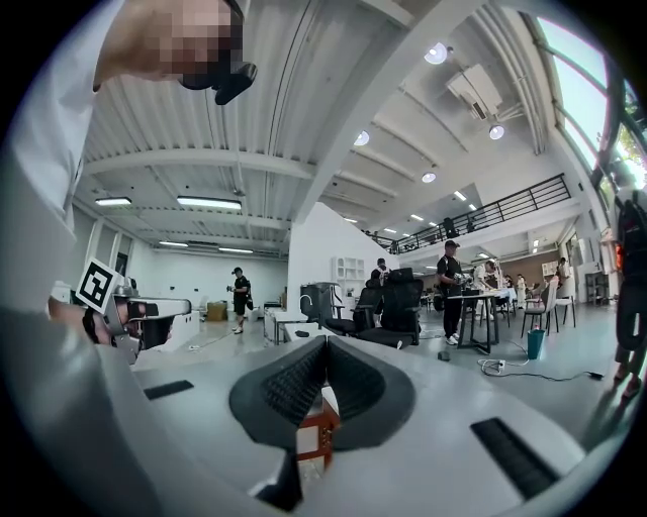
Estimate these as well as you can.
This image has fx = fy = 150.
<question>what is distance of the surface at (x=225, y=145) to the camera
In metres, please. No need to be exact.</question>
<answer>1.5 metres.</answer>
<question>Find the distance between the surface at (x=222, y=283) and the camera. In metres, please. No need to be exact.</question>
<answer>5.3 metres.</answer>
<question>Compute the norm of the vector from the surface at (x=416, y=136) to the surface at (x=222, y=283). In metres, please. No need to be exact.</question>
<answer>9.4 metres.</answer>
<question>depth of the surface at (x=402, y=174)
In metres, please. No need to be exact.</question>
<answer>6.2 metres.</answer>
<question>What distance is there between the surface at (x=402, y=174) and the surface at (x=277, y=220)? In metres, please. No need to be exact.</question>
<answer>6.3 metres.</answer>
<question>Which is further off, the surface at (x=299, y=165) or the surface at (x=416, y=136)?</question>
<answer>The surface at (x=416, y=136).</answer>
